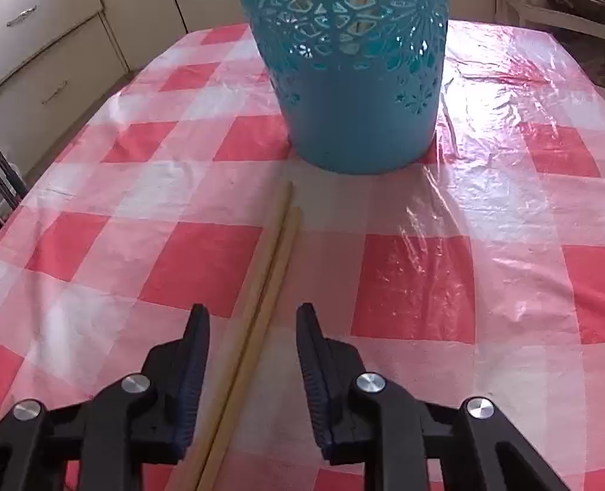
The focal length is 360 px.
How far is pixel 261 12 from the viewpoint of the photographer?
147mm

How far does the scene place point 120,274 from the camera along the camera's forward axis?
0.189m

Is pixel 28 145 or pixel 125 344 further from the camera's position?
pixel 28 145

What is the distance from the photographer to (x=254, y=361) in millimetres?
148

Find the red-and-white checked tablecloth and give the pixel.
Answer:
(520, 304)

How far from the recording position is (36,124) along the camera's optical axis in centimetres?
97.6

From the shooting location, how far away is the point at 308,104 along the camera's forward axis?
0.183 metres

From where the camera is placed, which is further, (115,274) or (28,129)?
(28,129)

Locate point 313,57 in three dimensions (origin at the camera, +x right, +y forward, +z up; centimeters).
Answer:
(0.7, 15.4, 8.8)

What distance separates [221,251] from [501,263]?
0.145 m

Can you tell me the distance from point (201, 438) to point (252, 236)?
10.8 cm

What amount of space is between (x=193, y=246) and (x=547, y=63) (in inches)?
14.54

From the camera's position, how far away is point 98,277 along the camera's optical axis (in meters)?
0.189

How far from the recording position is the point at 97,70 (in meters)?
1.199

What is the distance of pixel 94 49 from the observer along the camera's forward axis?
114.7 centimetres

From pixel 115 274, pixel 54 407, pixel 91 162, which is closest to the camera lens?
pixel 54 407

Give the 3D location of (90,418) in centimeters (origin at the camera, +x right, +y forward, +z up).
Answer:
(-4.3, 6.1, -3.7)

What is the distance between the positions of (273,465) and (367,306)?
0.257ft
